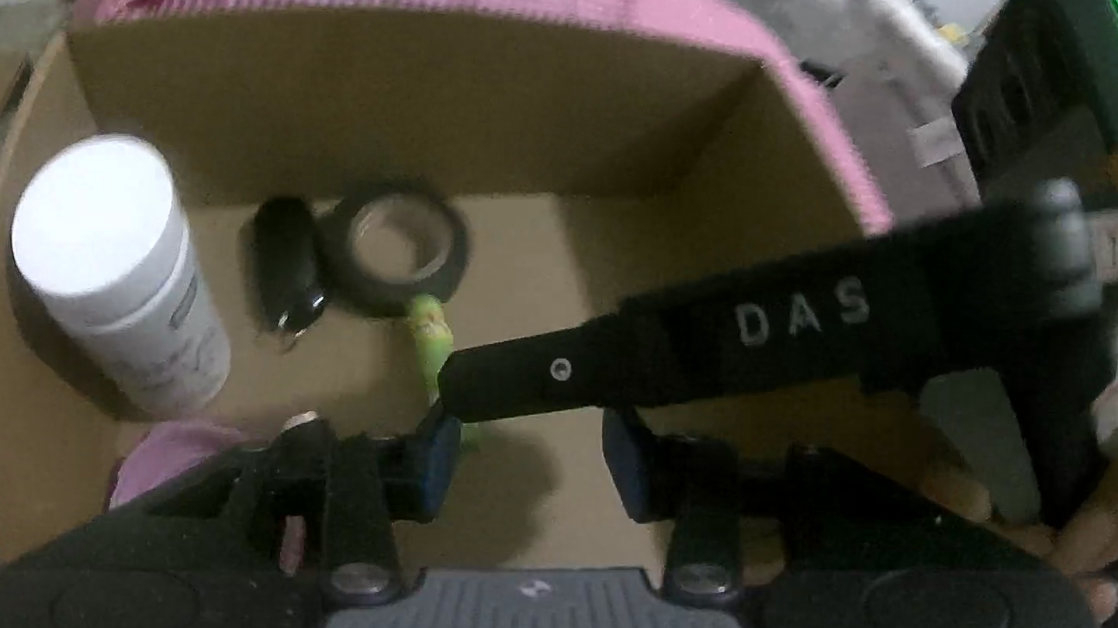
> Suppose a depth sensor's output is colored so far things are bright and near things are dark. Which of the white bottle located at (98, 233) or the black tape roll shows up darker?
A) the black tape roll
B) the white bottle
B) the white bottle
> A cursor meant for the white bottle located at (98, 233) was placed on the black tape roll by mistake. Which direction, as seen in this photo, corrects it: left or right?
A) right
B) left
B) left
> Suppose the frame gets spun around a half turn. Would the black key fob then be to the left or right of the white bottle located at (98, 233)?
A) right
B) left
B) left
> To centre the black key fob by extending the frame, which side should I extend, left or right?
A) right
B) left
B) left
> Imagine walking toward the camera from a point far beyond both objects along its line of sight. Which would you reach first, the black tape roll or the white bottle located at (98, 233)?
A) the white bottle
B) the black tape roll
B) the black tape roll
